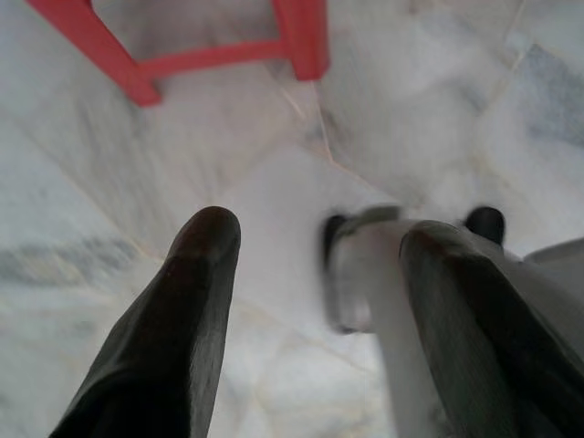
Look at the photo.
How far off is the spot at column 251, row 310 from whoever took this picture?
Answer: ~646 mm.
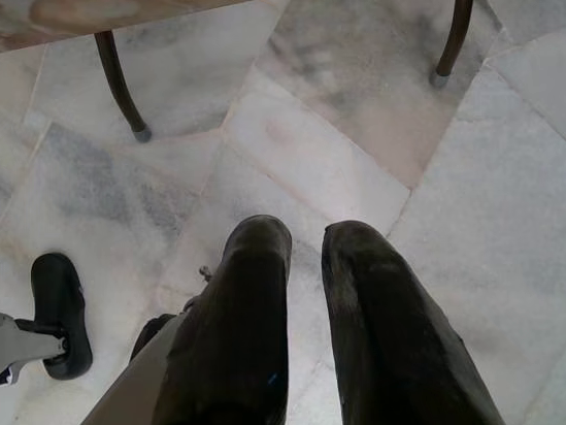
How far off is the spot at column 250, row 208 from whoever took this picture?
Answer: ~629 mm.
